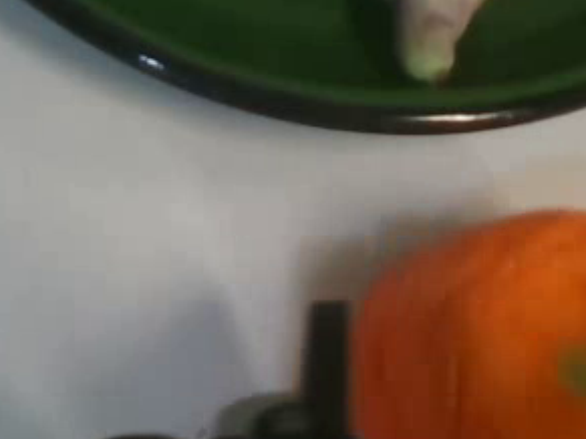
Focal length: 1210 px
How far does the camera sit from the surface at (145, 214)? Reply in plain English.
The range from the camera to the surface at (145, 214) is 0.244 m.
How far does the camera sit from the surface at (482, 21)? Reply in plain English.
The range from the camera to the surface at (482, 21) is 0.254 m.
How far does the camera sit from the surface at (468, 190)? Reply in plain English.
The range from the camera to the surface at (468, 190) is 0.256 m.
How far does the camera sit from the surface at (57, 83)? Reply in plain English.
The range from the camera to the surface at (57, 83) is 0.248 m.
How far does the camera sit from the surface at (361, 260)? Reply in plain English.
The range from the camera to the surface at (361, 260) is 0.248 m.
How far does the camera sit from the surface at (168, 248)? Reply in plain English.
The range from the camera to the surface at (168, 248) is 0.243 m.
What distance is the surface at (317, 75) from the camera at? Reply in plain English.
Relative to the camera, the surface at (317, 75) sits at a depth of 0.238 m.
